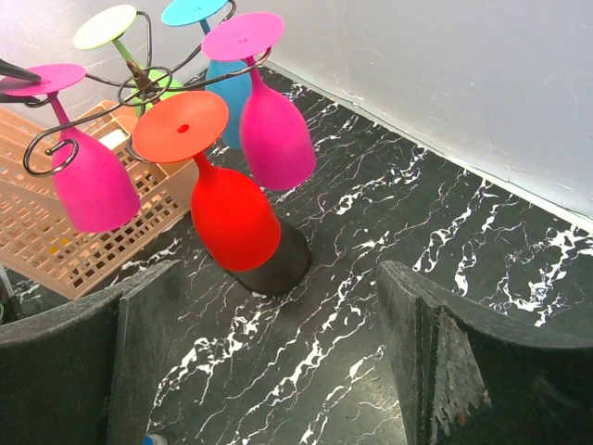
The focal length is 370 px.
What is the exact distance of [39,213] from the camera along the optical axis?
505 mm

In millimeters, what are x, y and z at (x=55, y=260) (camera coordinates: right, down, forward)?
(-374, 54, 557)

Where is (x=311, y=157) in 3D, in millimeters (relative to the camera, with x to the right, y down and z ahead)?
(18, -83, 440)

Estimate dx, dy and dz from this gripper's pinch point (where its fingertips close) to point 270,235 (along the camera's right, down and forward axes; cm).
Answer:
(-1.9, -0.8, 22.0)

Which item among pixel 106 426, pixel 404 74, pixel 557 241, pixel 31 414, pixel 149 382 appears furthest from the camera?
pixel 404 74

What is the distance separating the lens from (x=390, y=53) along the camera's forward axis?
609 millimetres

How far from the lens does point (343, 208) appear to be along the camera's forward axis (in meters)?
0.61

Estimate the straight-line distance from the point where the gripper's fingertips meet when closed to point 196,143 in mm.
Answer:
149

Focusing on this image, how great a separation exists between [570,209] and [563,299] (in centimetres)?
15.3

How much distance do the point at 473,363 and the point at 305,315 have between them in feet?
1.53

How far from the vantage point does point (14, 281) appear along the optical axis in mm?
675

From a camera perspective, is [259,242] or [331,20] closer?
[259,242]

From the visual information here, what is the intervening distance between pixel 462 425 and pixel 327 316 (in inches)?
17.65

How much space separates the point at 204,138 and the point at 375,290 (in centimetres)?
35.4

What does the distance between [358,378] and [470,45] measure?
1.552 ft

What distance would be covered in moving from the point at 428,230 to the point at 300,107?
387mm

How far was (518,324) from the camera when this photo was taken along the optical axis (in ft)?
0.26

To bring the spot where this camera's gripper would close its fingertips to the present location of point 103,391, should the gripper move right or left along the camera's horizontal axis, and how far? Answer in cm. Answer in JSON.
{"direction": "left", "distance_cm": 3.9}

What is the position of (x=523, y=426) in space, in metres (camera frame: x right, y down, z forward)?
(0.039, 0.035, 0.062)

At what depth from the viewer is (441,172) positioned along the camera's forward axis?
61.0cm

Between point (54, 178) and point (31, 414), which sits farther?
point (54, 178)

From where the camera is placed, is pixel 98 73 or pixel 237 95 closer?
pixel 237 95

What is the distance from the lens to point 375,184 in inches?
24.64

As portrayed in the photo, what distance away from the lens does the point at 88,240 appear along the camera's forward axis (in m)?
0.58

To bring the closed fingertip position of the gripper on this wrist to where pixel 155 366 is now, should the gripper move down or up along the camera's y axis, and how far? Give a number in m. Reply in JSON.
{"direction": "down", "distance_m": 0.030}

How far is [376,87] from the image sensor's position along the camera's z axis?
0.68 metres

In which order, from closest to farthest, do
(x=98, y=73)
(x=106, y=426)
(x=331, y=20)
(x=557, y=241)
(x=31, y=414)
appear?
(x=31, y=414) < (x=106, y=426) < (x=557, y=241) < (x=331, y=20) < (x=98, y=73)
